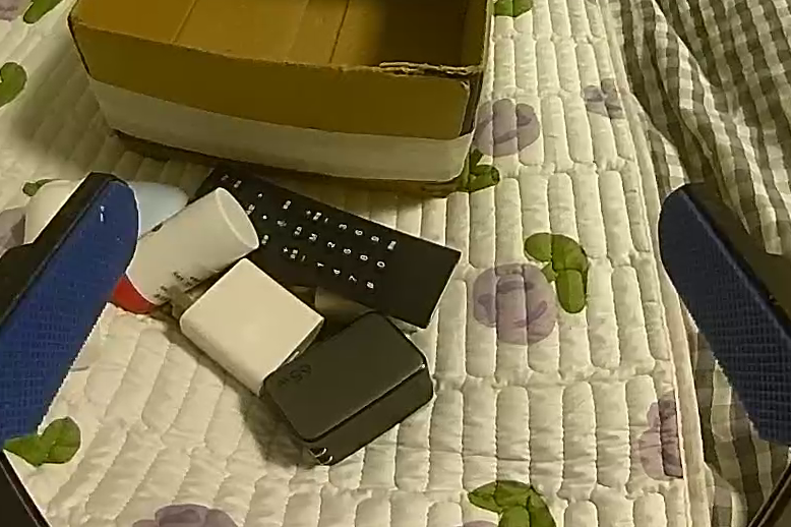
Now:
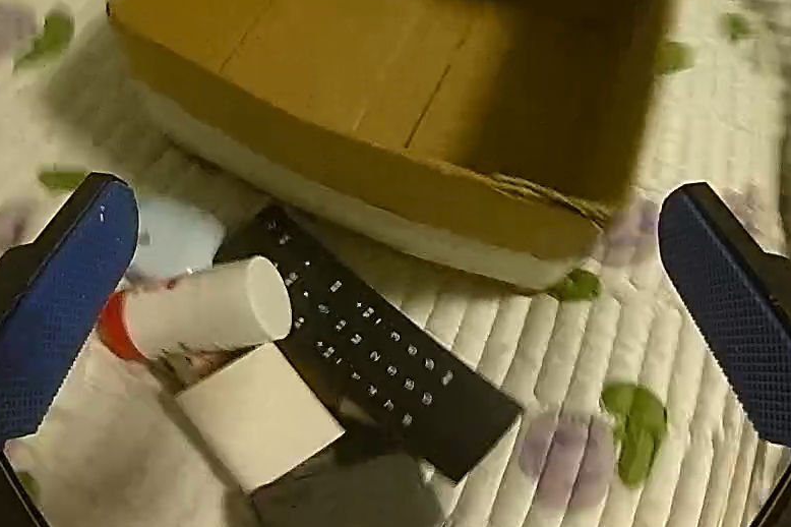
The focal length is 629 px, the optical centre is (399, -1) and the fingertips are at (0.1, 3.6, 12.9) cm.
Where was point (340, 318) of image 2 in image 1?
[296, 226]
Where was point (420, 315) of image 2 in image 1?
[360, 213]
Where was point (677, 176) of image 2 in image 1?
[539, 83]
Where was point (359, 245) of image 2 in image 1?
[296, 178]
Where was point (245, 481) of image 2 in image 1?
[253, 379]
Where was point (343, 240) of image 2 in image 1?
[283, 177]
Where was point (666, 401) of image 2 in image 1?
[580, 240]
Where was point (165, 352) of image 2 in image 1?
[163, 289]
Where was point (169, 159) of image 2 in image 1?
[128, 157]
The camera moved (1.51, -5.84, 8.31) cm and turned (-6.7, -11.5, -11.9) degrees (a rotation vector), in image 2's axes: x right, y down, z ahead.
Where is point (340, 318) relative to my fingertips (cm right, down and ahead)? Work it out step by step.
In image 1: (296, 226)
Lens distortion: too large to triangulate
Depth: about 23.0 cm
Right of the camera: about -2.4 cm
Down from the camera: about 12.9 cm
Offset = (right, down, depth) - fingertips = (-2.4, 12.9, 23.0) - (0.1, 3.6, 12.9) = (-2.5, 9.3, 10.1) cm
Between the fingers? no
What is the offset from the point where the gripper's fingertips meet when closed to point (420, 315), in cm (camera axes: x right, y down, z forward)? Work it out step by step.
In image 1: (360, 213)
Lens distortion: too large to triangulate
Depth: about 26.9 cm
Right of the camera: about 1.0 cm
Down from the camera: about 14.9 cm
Offset = (right, down, depth) - fingertips = (1.0, 14.9, 26.9) - (0.1, 3.6, 12.9) = (0.9, 11.3, 14.0) cm
Between the fingers? no
